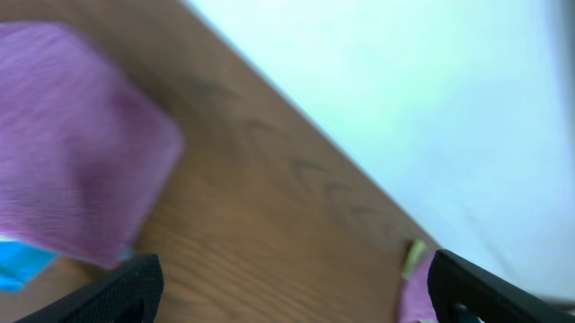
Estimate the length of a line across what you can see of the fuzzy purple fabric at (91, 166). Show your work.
True size ≈ 15.8 cm
Opposite edges: (91, 46), (91, 262)
Size in the image = 262 − 46 = 216 px
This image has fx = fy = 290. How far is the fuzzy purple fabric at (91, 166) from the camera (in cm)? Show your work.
Depth = focal length × true size / size in the image = 290 × 15.8 / 216 = 21.2 cm
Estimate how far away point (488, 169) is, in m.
0.630
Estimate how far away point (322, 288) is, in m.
0.494
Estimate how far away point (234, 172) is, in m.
0.405
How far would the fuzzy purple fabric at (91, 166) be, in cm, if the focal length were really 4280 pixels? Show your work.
Depth = focal length × true size / size in the image = 4280 × 15.8 / 216 = 313.1 cm
